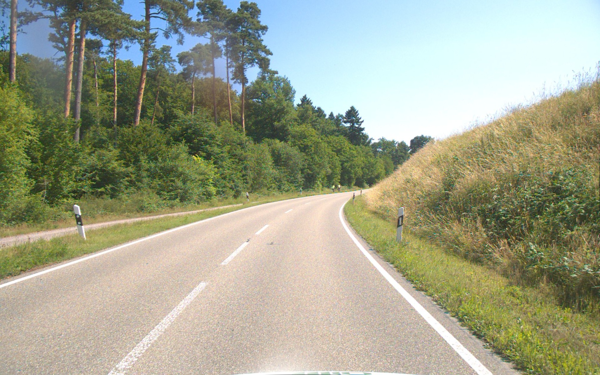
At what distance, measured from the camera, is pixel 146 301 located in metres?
6.64

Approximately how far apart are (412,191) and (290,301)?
57.8 ft

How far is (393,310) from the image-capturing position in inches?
246

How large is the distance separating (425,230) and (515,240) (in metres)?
5.45

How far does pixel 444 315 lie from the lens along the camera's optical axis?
20.0 ft

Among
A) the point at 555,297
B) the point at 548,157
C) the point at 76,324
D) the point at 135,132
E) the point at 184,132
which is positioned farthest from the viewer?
the point at 184,132

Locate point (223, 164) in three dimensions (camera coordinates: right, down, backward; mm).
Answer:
(-9199, -2110, -57245)

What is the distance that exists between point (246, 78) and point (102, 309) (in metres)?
68.9

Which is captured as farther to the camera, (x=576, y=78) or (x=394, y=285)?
(x=576, y=78)

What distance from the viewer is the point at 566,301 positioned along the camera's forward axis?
275 inches

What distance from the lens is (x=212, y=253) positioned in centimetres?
1134

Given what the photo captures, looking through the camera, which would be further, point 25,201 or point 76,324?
point 25,201

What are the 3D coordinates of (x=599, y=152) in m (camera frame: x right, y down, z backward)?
(6.27, -0.65, -10.73)

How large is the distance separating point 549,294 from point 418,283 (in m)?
1.84

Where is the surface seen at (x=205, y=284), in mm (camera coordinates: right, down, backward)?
(-1530, 1467, -7775)

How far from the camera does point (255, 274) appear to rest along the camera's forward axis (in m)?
8.80

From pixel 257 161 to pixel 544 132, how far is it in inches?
2229

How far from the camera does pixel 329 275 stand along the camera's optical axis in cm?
866

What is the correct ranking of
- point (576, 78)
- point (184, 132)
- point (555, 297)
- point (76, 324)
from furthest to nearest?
1. point (184, 132)
2. point (576, 78)
3. point (555, 297)
4. point (76, 324)

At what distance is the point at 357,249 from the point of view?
12356 mm

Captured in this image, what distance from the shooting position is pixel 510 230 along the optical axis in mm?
10627

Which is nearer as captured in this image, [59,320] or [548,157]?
[59,320]

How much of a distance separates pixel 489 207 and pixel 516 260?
3514mm
